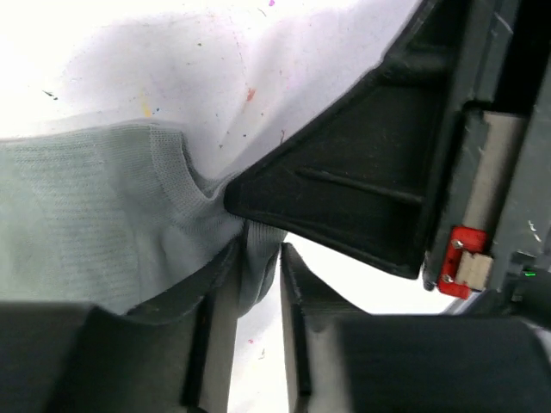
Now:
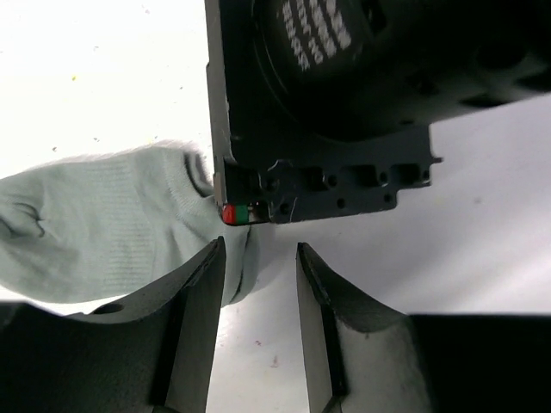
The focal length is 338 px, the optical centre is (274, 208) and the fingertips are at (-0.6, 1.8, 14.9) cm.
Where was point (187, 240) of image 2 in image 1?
[186, 251]
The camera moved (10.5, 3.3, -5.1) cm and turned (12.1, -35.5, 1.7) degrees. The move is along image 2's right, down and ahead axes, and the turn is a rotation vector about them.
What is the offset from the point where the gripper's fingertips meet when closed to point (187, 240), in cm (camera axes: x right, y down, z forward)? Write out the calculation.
Same point in image 1: (186, 251)
Lens distortion: small
With the camera's turn undone = (186, 251) rotated by (-12.1, 35.5, -1.7) degrees = (408, 332)
Shift in x = 408 - 187 = 221 px
Pixels from centre = 408 - 274 = 134 px
Depth = (focal length * move right - pixels from centre * move ahead) / shift = (338 * 10.5 - 134 * (-5.1)) / 221 = (3549 - (-683.4)) / 221 = 4232.4 / 221 = 19.2 cm
Right of the camera = (x - centre x) * depth / focal length = (187 - 274) * 19.2 / 338 = -4.9 cm
Down from the camera = (y - centre y) * depth / focal length = (240 - 208) * 19.2 / 338 = 1.8 cm
From the fingertips = (right, down, depth) - fingertips = (-4.9, 1.8, 19.2) - (-0.6, 1.8, 14.9) = (-4.3, 0.0, 4.3) cm
Between the fingers? no
